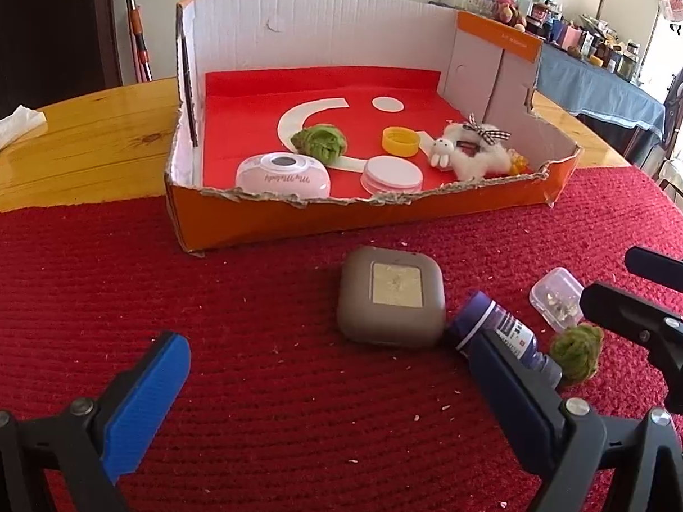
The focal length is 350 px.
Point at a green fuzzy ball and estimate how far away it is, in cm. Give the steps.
Pixel: (322, 141)
Edges: (299, 131), (344, 152)
Size in pixels = √((344 - 299)² + (152 - 131)²) = 50 px
True size ≈ 3.4 cm
Distance from the camera = focal length × true size / size in pixels = 350 × 3.4 / 50 = 23.8 cm
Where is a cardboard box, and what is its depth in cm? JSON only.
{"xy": [485, 62], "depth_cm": 28.3}
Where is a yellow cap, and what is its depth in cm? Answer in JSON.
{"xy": [401, 141], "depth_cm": 26.6}
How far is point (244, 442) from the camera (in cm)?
11.1
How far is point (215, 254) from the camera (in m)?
0.17
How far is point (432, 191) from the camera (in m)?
0.16
